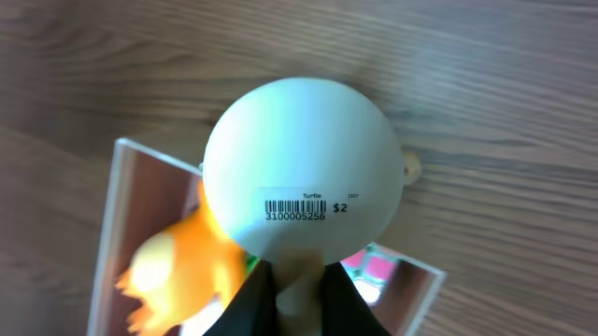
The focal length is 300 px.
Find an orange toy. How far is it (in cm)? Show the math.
Location: (188, 264)
Edges: (147, 240), (211, 299)
Span in the image = sqrt((211 - 147)^2 + (299 - 240)^2) = 87 px
Physical span ≈ 6.0 cm
Distance from the camera = focal length * physical span / span in the image = 300 * 6.0 / 87 = 20.7 cm
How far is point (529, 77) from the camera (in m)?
0.198
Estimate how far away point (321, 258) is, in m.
0.080
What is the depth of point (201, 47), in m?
0.247
